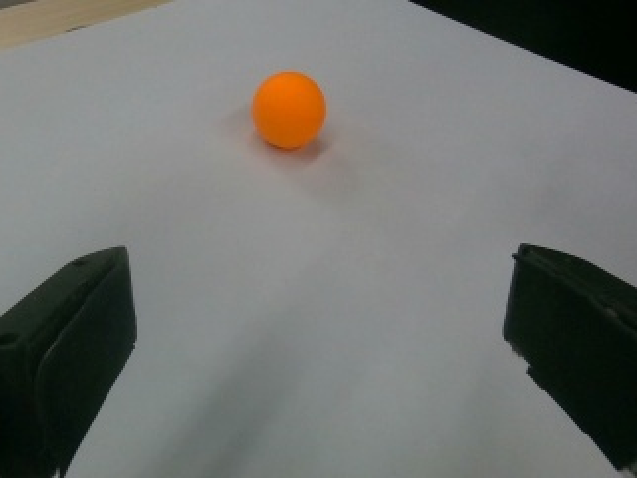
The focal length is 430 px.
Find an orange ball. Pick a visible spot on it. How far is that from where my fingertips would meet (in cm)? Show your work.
Where the fingertips would meet: pixel (313, 267), depth ≈ 11.4 cm
Orange ball: pixel (289, 102), depth ≈ 21.7 cm
Forward = object depth − fingertip depth = 21.7 − 11.4 = 10.3 cm
Right of the fingertips ≈ -0.3 cm
Down from the fingertips ≈ -7.6 cm
Total distance = √(forward² + right² + down²) = √(10.3² + (-0.3)² + (-7.6)²) = 12.8 cm
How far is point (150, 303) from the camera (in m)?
0.171
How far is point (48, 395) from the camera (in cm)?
6.3
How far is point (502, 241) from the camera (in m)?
0.216
